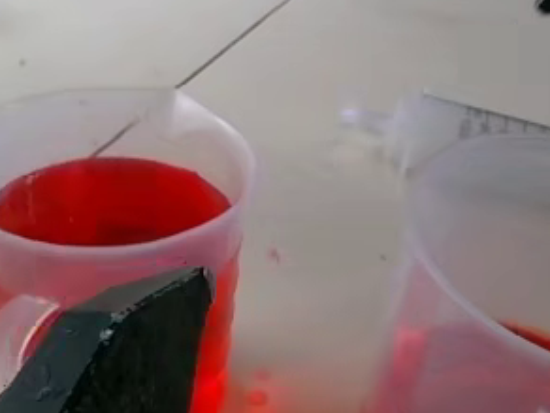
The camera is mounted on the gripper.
larger camera distance the spot at pixel (232, 374) or the spot at pixel (21, 412): The spot at pixel (232, 374)
sensor-to-spot at pixel (522, 357) distance: 13.2 cm
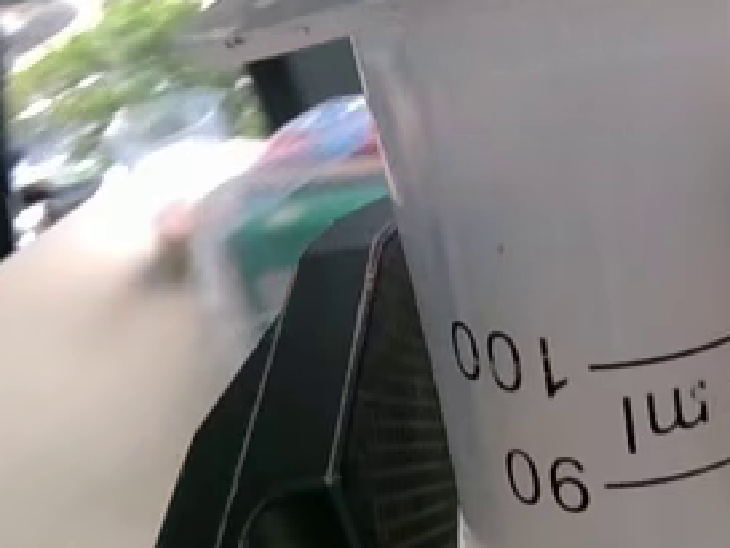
sensor-to-spot at pixel (367, 375) distance: 7.6 cm
